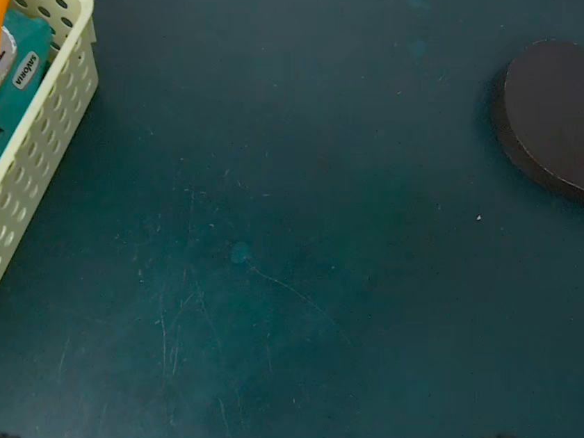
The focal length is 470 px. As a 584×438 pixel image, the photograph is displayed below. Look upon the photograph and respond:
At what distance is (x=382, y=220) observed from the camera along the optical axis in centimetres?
36.0

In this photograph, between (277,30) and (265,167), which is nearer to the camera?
(265,167)

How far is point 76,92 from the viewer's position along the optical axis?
28.1cm

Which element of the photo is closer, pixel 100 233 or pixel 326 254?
pixel 100 233

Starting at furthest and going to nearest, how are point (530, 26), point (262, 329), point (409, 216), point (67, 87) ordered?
point (530, 26) → point (409, 216) → point (262, 329) → point (67, 87)

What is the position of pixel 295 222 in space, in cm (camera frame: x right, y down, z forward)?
(0.1, 0.2, 34.0)

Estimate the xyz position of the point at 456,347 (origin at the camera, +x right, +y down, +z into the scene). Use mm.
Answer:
(114, 84, 352)

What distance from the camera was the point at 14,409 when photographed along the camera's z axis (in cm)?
26.4

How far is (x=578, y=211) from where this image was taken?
1.346 ft

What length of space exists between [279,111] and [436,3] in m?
0.184

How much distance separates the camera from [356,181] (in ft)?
1.188

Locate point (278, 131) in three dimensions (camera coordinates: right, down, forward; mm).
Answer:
(-12, -63, 355)

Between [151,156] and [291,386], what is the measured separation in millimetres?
175

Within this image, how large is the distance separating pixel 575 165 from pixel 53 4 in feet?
1.296

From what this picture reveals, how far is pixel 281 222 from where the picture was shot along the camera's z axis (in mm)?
338

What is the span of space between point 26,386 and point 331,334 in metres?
0.196

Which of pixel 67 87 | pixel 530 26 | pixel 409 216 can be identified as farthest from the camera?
pixel 530 26

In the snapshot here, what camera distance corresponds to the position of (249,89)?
35.7 cm

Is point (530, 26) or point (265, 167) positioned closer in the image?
point (265, 167)

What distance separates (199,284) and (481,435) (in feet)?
0.704

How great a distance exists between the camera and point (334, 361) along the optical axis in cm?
32.4

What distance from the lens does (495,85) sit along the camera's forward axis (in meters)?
0.420
